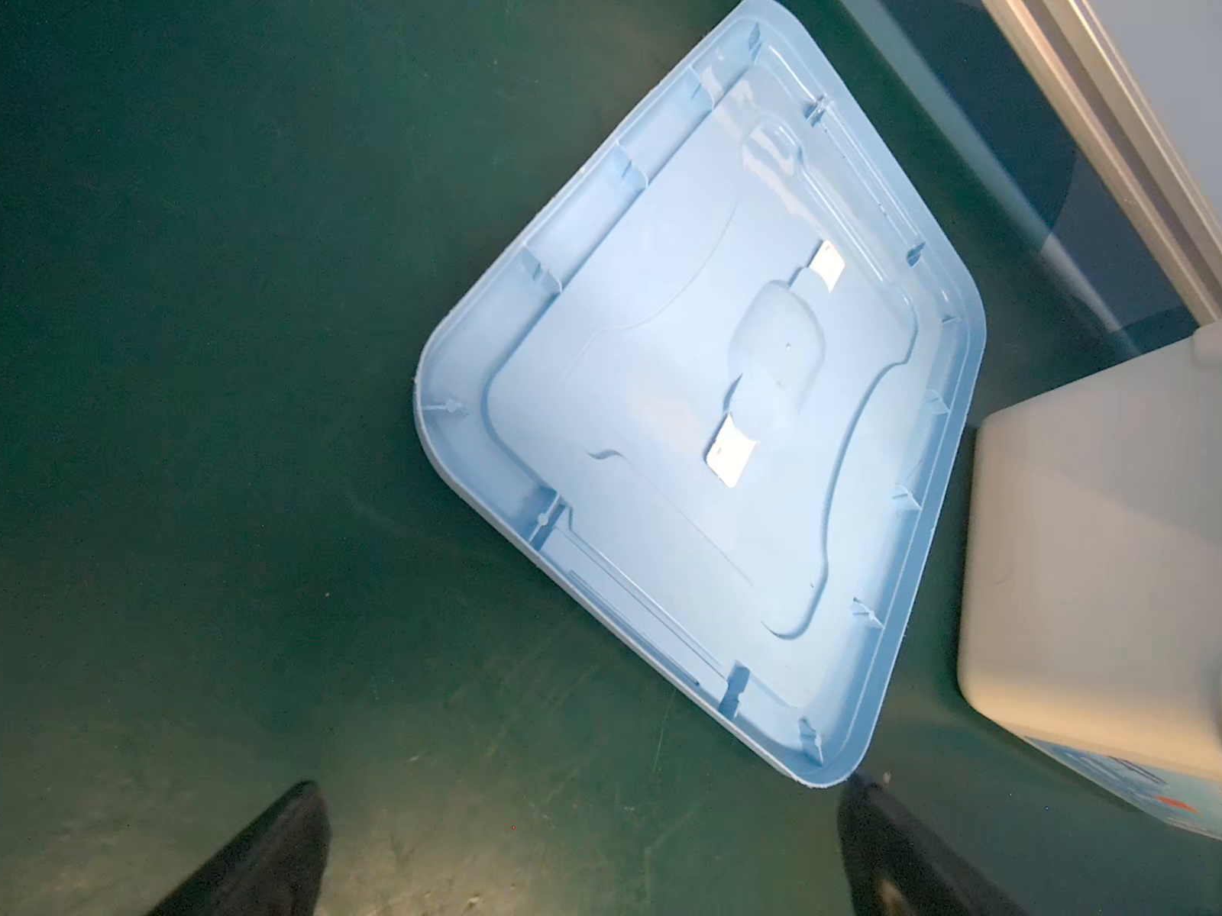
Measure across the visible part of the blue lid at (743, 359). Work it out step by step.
Actual size: about 25.0 cm
Opposite edges: (556, 194), (933, 528)
Size in pixels = sqrt((933 - 556)^2 + (528 - 194)^2) = 504 px
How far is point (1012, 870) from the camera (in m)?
0.286
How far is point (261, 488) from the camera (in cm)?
15.1
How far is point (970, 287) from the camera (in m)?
0.334
